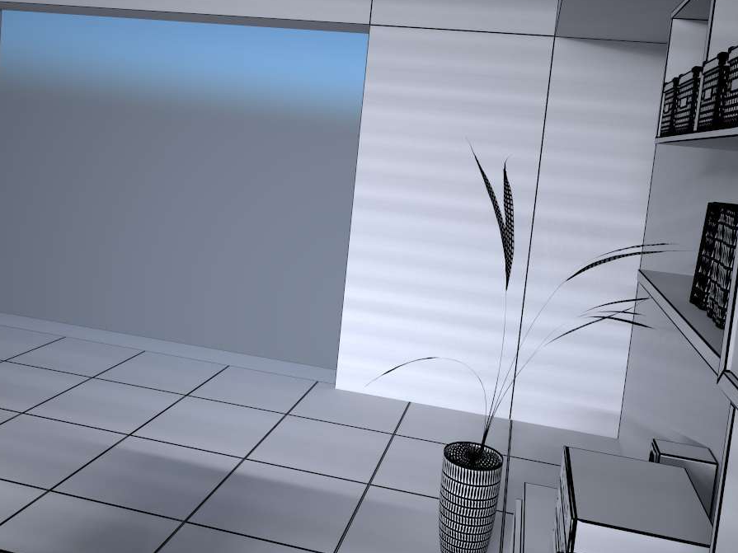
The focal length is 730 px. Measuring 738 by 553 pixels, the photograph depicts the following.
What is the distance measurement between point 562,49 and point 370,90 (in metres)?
1.12

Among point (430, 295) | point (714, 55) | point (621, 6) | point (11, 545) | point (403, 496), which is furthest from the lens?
point (430, 295)

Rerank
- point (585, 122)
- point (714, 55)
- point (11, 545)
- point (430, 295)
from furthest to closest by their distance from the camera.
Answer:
point (430, 295) > point (585, 122) > point (11, 545) > point (714, 55)

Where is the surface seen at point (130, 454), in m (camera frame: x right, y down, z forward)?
(-1.10, 0.81, 3.45)

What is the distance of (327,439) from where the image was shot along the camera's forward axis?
12.6 feet

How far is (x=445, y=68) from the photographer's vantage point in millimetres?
4117

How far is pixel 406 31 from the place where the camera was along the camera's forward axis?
4.13m

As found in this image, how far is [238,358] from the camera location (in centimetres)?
497

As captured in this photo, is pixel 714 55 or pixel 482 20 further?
pixel 482 20

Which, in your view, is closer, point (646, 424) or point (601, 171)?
point (646, 424)

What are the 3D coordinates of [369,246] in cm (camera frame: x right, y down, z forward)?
(0, -19, 439)

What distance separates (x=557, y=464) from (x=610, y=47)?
224 cm

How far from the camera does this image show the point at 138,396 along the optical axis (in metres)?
4.14

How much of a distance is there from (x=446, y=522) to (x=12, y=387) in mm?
2621

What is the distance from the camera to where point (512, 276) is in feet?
13.9

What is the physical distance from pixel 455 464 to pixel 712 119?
1.57 metres

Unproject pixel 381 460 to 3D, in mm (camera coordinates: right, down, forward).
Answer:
(60, 890, 3670)

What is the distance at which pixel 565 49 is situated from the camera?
396 cm

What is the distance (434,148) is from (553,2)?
105 cm

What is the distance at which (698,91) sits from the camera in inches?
69.1

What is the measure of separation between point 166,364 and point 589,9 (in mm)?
3258

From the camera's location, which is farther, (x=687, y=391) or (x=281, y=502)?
(x=281, y=502)

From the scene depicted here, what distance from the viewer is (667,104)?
6.86ft
